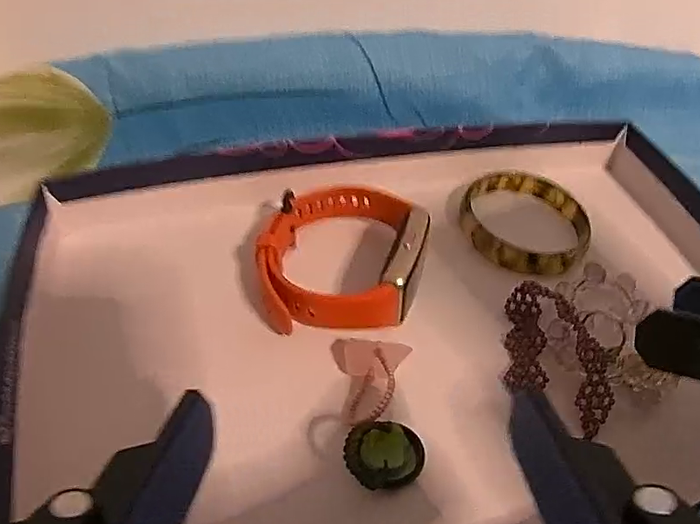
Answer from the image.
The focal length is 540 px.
How wide is the green pendant located at (x=386, y=455), for grasping purposes?

It measures about 2.5 centimetres.

Give an estimate of the distance between the tray located at (x=28, y=306) and the green pendant located at (x=386, y=455).

Around 13.3 centimetres, point to point.

